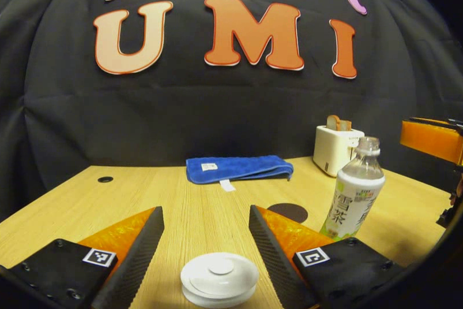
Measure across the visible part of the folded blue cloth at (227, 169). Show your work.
True size ≈ 36.2 cm
Edge pixels: (185, 171), (293, 166)
Size in the image = √((293 - 185)² + (171 - 166)²) = 108 px
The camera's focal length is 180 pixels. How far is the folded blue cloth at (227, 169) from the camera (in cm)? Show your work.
Distance from the camera = focal length · true size / size in the image = 180 · 36.2 / 108 = 60.3 cm
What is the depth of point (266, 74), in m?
0.591
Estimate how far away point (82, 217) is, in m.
0.316
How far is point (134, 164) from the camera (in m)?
0.683
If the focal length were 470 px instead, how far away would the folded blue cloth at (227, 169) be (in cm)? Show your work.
Distance from the camera = focal length · true size / size in the image = 470 · 36.2 / 108 = 157.5 cm
